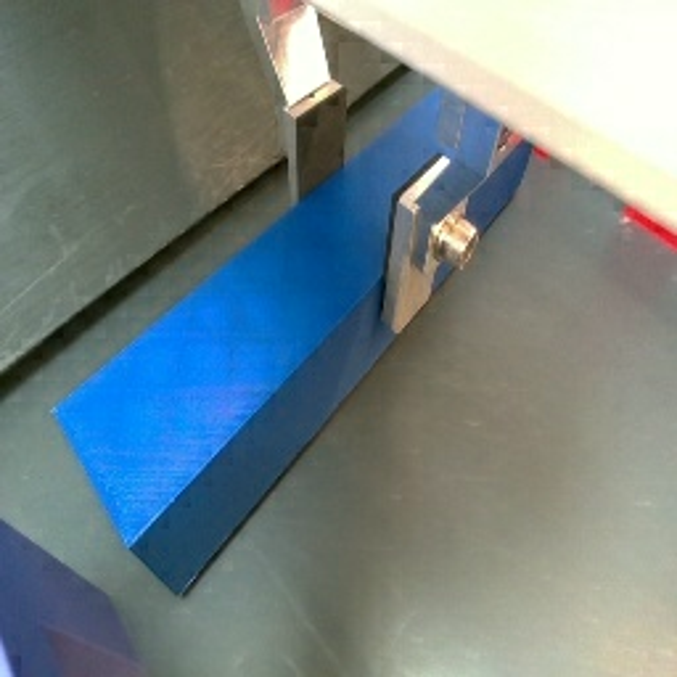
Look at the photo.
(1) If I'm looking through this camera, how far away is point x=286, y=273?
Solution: 0.147 m
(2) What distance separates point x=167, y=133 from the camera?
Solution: 0.176 m
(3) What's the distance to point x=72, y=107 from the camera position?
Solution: 0.156 m
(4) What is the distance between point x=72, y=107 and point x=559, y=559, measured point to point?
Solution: 0.209 m
